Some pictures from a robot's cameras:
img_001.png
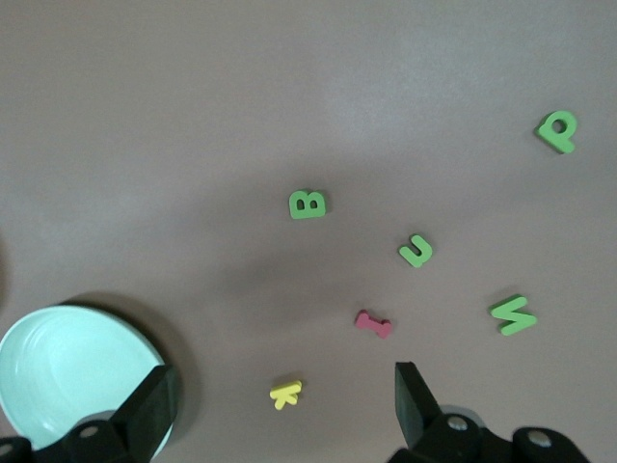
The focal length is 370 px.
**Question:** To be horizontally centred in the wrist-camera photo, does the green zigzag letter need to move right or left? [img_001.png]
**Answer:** left

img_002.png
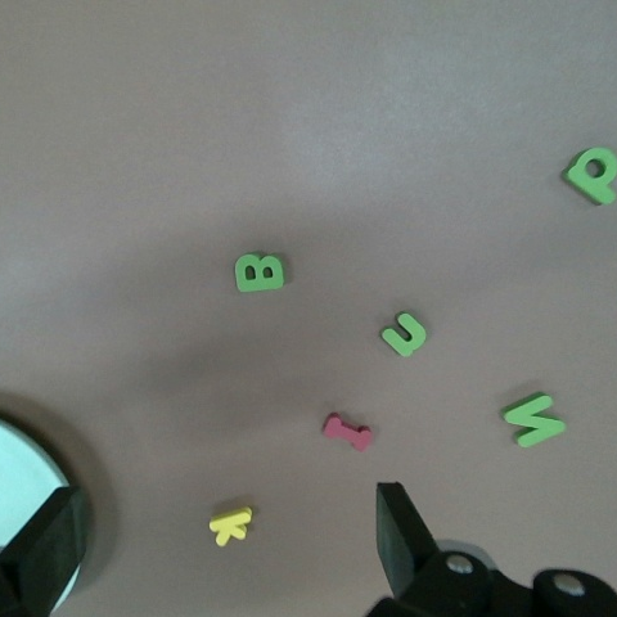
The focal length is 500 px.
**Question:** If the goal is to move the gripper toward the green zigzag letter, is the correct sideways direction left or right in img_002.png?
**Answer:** right

